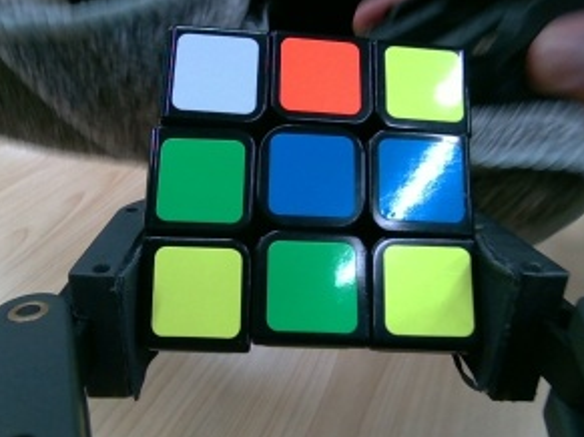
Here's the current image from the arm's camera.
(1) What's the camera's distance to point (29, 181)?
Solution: I'd estimate 30.9 centimetres.
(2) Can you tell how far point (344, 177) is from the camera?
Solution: 8.4 centimetres, roughly.
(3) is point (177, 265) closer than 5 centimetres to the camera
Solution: No.
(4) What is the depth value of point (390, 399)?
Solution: Its depth is about 20.7 centimetres.
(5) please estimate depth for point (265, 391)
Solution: I'd estimate 20.2 centimetres.
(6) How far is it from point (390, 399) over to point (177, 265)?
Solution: That's roughly 16.4 centimetres.
